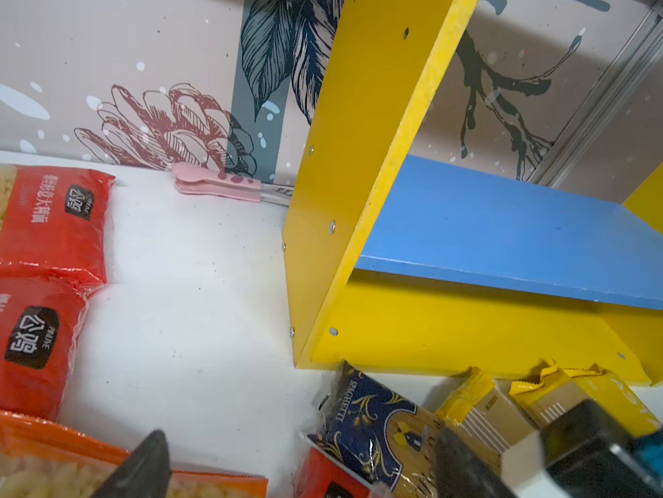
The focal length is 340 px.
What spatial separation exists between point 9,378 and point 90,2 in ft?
1.366

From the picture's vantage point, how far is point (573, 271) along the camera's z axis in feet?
1.127

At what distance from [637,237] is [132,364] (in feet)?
1.976

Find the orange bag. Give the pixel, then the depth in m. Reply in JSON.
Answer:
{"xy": [39, 428], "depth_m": 0.178}

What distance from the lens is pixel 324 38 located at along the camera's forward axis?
1.632ft

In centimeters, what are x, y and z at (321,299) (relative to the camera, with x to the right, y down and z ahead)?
(-1.0, 3.9, 28.3)

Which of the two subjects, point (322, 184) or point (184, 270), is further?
point (184, 270)

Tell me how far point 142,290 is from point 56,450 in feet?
0.573

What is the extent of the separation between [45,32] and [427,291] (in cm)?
57.8

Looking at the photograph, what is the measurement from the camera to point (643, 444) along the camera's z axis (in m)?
0.126

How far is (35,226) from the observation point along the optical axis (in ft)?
0.961

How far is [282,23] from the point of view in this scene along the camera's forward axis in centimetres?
46.8

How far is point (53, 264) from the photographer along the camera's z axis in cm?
28.0

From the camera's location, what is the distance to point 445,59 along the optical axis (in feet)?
0.565

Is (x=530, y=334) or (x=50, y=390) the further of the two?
(x=530, y=334)

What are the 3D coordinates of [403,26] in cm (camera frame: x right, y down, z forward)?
(4.0, -11.8, 19.7)

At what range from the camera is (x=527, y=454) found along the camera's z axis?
0.145 m

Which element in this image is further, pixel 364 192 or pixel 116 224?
pixel 116 224
